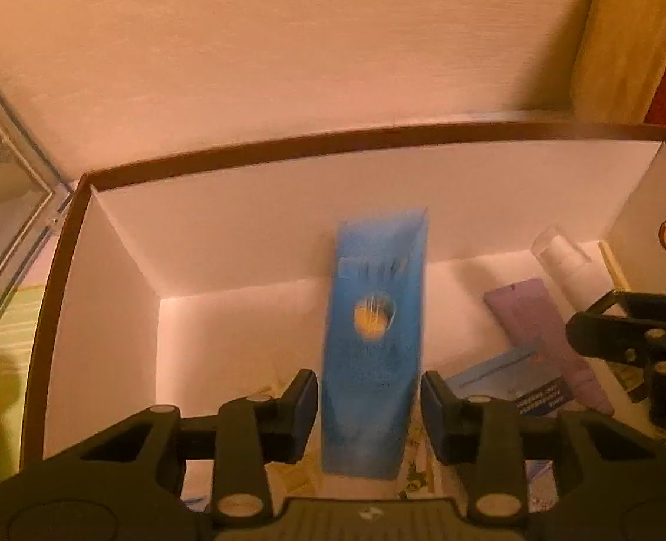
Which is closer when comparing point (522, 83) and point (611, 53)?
point (611, 53)

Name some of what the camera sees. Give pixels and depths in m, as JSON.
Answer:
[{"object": "blue tube", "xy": [376, 342], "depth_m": 0.160}]

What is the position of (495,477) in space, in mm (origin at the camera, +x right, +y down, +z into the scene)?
(27, 36, 66)

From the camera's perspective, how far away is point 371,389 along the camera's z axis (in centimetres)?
14.9

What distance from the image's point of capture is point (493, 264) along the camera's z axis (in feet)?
0.94

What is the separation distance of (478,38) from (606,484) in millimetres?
372

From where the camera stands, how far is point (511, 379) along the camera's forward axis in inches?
7.98

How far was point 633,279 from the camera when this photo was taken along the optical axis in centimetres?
26.6

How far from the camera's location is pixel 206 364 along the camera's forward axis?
0.847 feet

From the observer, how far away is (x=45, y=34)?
0.25 meters

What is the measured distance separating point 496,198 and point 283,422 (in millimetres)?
190

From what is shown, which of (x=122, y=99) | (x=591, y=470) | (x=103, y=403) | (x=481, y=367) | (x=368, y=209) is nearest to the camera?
(x=591, y=470)

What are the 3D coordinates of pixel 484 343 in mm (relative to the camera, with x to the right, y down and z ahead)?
(92, 45, 257)

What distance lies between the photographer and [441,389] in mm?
124

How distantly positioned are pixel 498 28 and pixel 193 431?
38.1 centimetres

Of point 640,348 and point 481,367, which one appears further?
point 481,367

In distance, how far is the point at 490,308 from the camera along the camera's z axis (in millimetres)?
268

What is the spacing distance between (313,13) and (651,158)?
26.4cm
